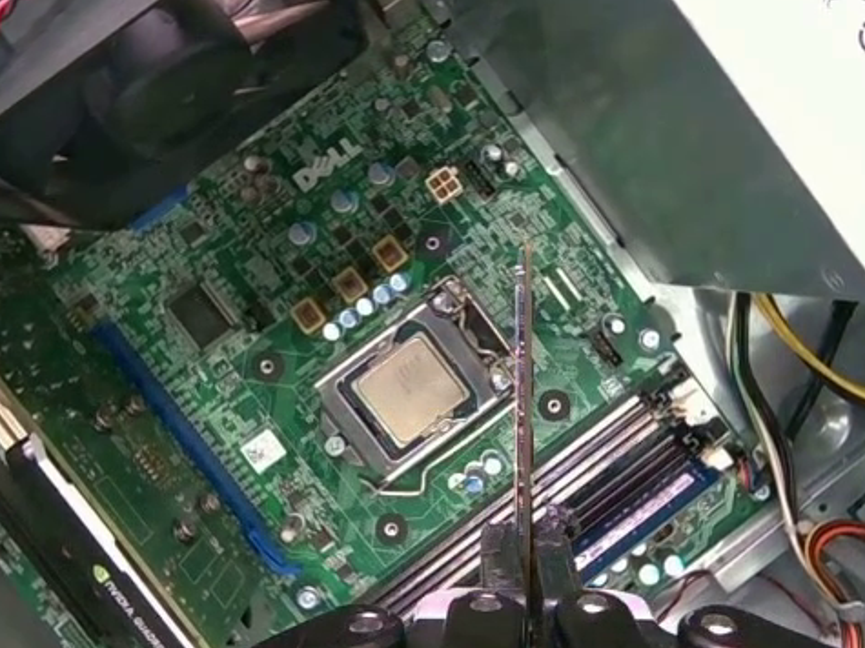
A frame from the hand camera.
Plotting raw top-origin pixel (x, y) centers on a standard y-up chart, which point sits nearer the chart's bottom, the fan at (184, 30) or the processor socket at (416, 388)? Answer: the fan
If the robot shifts sideways to the camera's right, does it go toward or away from the fan at (184, 30)? Answer: away from
Would the claim 'the fan at (184, 30) sits to the left of the processor socket at (416, 388) from the camera's view' be accurate? Answer: yes
If an ultrasonic sensor beside the lens pinged both, which echo would return first: the processor socket at (416, 388) or the fan at (184, 30)? Answer: the fan
If they were exactly equal in size, which would fill more of the frame: the fan at (184, 30) or the blue strip at (108, 334)? Answer: the fan
To make the centring error on the blue strip at (108, 334) worse, should the camera be rotated right or left? Answer: right
